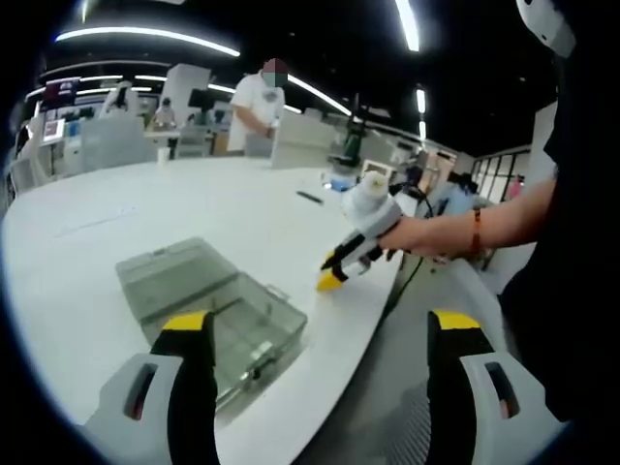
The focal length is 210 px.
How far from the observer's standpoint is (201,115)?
10.129 ft

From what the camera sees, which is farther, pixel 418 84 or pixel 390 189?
pixel 418 84

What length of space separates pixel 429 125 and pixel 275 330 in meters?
6.185

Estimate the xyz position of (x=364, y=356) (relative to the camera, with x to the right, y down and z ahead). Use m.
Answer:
(0.066, 0.187, 0.248)

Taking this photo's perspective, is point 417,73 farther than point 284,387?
Yes

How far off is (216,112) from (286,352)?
468.5cm

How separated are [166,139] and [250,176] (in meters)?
2.282

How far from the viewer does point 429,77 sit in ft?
8.672

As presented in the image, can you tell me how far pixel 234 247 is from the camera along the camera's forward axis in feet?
1.283

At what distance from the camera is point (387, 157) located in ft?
18.306

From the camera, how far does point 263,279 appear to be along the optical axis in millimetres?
333

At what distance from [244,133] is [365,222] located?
1.459 meters

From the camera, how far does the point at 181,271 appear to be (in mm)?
263

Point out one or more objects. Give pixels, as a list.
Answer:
- smoky grey clear plastic box (207,300)

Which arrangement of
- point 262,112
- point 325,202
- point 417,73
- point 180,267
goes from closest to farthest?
point 180,267
point 325,202
point 262,112
point 417,73

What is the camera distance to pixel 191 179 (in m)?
0.679

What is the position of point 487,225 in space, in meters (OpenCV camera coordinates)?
(0.235, 0.000, 0.216)

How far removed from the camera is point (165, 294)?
20.6 centimetres
